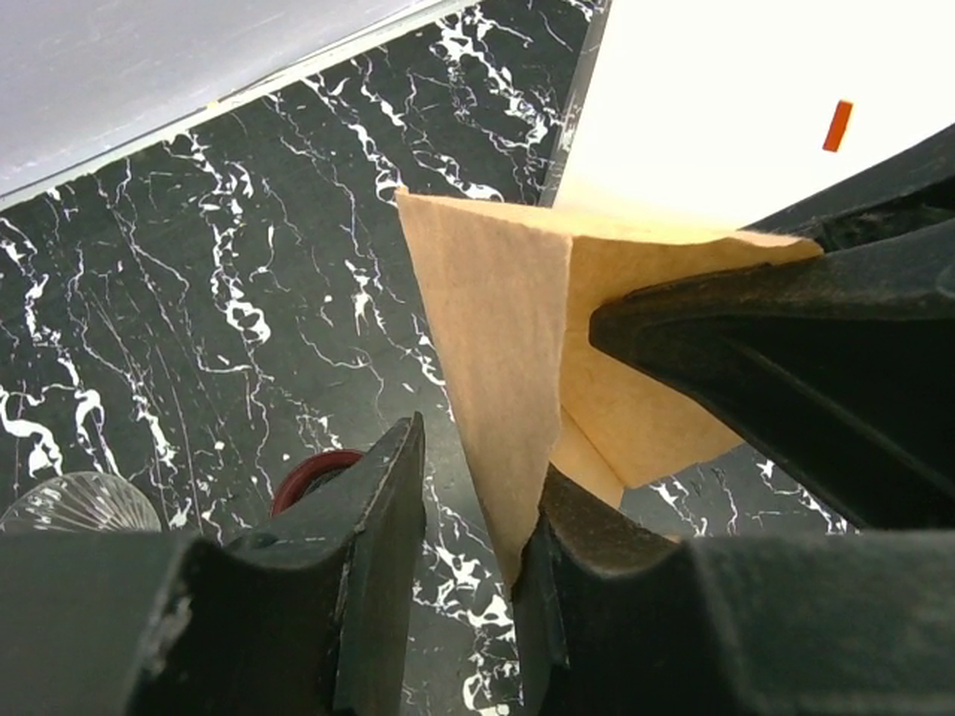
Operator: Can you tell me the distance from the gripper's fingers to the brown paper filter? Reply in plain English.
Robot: Straight-line range from the fingertips to the brown paper filter: 56 mm.
